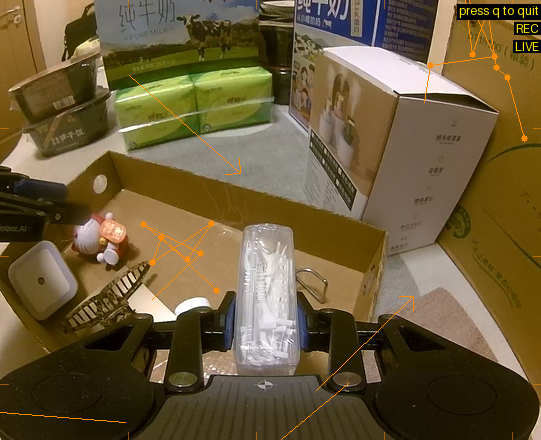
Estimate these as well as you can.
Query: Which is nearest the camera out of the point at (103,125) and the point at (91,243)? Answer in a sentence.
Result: The point at (91,243) is in front.
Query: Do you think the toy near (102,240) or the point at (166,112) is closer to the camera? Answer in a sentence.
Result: Pretty sure it's the toy near (102,240).
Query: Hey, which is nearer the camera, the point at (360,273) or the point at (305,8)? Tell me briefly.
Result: the point at (360,273)
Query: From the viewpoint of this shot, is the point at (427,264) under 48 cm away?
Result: Yes.
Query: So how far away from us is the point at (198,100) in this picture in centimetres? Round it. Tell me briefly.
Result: 41 cm from the camera.
